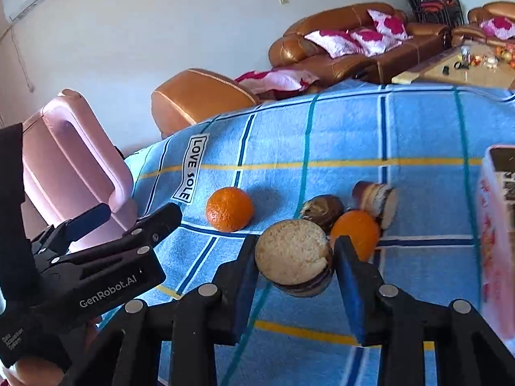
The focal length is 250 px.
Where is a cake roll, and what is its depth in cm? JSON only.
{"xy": [375, 198], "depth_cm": 18.0}
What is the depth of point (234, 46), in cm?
207.8
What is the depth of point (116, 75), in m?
1.58
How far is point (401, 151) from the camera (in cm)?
21.9
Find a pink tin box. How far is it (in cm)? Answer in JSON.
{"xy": [494, 222], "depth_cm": 12.0}
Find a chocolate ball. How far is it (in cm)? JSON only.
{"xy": [321, 208], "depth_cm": 20.1}
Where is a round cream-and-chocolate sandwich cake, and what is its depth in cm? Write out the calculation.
Pixel: (295, 257)
Endpoints: (293, 219), (295, 296)
Span in pixels = √((295 − 293)² + (296 − 219)²) = 77 px
Real span ≈ 3.4 cm
Distance from the camera = focal length × real span / span in pixels = 250 × 3.4 / 77 = 11.0 cm
